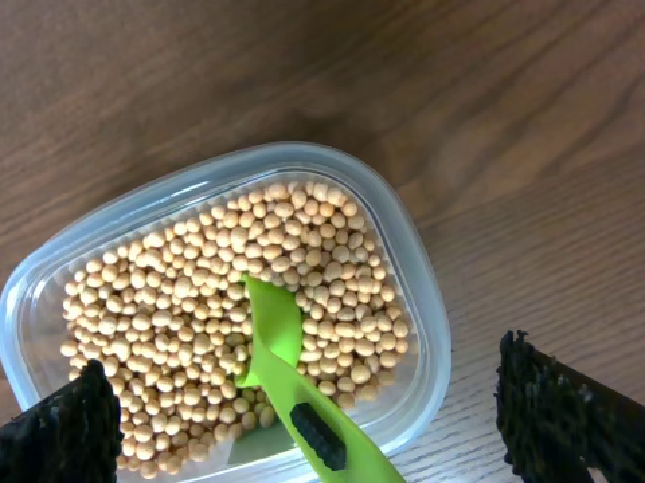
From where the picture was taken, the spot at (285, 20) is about 0.21 meters away.
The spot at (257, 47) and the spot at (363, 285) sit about 0.13 meters from each other.
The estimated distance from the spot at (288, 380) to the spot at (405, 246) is 0.06 meters.
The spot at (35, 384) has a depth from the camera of 0.16 meters.
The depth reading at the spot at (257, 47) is 0.21 meters.
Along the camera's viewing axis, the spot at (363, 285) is 0.17 meters out.
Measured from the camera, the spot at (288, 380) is 0.13 meters away.
